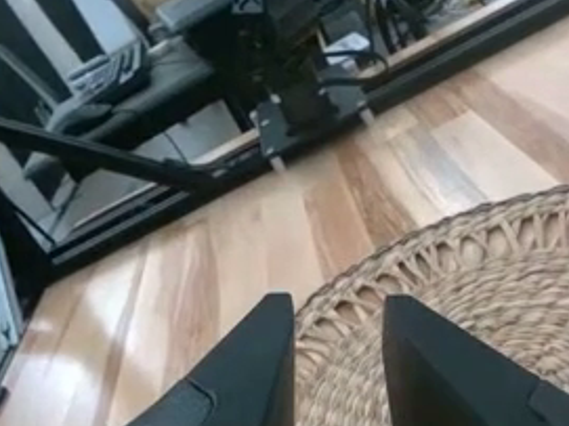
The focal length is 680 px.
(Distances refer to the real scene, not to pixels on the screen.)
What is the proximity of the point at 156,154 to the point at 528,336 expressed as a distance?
2.726 ft

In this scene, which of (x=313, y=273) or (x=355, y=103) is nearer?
(x=313, y=273)

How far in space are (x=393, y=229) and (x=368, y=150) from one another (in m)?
0.169

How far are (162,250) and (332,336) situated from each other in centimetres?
31.8

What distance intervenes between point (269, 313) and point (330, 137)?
0.650m

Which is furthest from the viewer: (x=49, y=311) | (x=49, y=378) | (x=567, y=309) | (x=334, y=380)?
(x=49, y=311)

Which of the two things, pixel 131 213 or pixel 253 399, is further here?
pixel 131 213

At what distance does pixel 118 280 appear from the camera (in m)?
0.694

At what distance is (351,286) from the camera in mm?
467

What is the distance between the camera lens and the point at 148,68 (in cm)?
121.9

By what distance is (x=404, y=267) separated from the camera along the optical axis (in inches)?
17.96

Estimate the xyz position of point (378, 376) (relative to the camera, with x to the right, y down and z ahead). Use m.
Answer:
(0.052, 0.090, 0.378)

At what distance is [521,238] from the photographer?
0.421 meters

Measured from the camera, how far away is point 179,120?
3.625 feet

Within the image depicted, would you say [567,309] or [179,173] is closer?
[567,309]

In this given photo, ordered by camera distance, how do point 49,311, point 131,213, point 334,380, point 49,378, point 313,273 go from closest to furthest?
point 334,380, point 313,273, point 49,378, point 49,311, point 131,213

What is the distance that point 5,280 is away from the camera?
713mm

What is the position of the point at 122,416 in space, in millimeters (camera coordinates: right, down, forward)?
(-112, 141, 473)

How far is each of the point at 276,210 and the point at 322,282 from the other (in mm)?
162

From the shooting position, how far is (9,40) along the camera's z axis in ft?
11.594

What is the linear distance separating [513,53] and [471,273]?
361mm

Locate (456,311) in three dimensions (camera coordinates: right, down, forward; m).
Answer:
(0.098, 0.056, 0.393)

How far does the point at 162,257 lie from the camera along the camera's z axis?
0.687 metres
